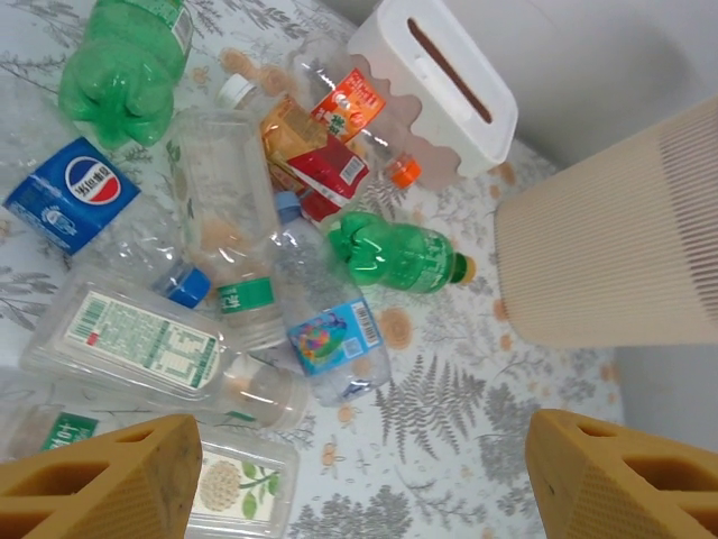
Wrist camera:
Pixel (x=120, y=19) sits 27.0 cm from the camera.
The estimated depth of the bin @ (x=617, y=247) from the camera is 43.2 cm.
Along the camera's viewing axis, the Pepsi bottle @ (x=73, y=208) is 23.0 cm out.
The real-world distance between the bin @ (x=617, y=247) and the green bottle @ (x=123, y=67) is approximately 44.2 cm.
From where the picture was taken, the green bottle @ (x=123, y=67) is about 25.4 cm away.
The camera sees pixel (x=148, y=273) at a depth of 26.4 cm.
